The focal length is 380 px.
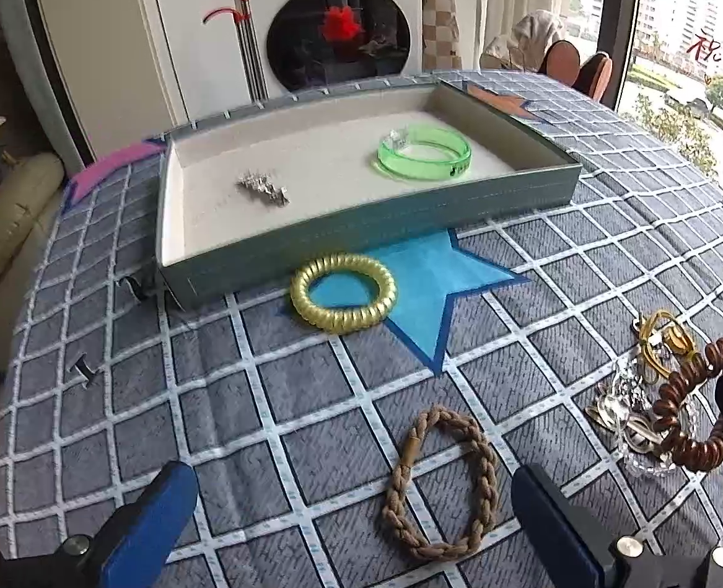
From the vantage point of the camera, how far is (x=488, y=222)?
247 mm

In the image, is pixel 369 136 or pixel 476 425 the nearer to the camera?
pixel 476 425

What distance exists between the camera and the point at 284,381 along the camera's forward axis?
0.172m

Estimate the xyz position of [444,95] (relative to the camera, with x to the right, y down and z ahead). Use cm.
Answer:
(9.0, -22.1, 37.4)

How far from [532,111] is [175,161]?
1.351 feet

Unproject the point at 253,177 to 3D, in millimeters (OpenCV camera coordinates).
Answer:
(-85, -96, 290)

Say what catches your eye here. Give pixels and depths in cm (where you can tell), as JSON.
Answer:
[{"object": "grey-green tray", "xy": [381, 235], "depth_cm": 22.7}, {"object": "green translucent bangle", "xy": [424, 152]}, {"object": "braided tan bracelet", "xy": [443, 481]}, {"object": "gold spiral hair tie", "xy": [342, 294]}]

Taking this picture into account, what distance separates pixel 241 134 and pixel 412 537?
0.360m

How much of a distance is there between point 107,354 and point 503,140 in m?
0.353

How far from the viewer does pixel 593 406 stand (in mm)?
152

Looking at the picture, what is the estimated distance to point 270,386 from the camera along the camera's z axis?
0.557 ft

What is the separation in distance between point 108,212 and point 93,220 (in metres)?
0.018

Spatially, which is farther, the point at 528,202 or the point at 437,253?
the point at 528,202

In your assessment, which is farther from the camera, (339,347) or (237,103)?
(237,103)

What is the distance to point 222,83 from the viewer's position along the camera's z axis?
3.673 feet

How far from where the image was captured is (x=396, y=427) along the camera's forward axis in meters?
0.154

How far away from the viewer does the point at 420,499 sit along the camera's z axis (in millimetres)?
132

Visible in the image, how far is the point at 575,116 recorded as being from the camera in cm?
41.7
